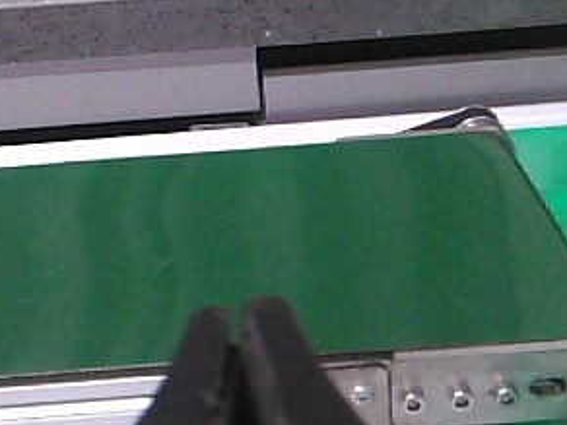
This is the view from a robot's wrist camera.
What is the depth value of pixel (284,33)?
That's 0.585 m.
What is the depth value of pixel (331,406)?
That's 0.090 m.
What is the depth value of pixel (300,63)?
That's 0.617 m.
What is the depth value of pixel (255,61)?
That's 0.605 m.
What is the depth value of pixel (251,278)?
That's 0.347 m.
What is the depth value of pixel (37,84)?
That's 0.602 m.
How far is pixel (358,286) from where the picture was taken?
Close to 0.339 m.
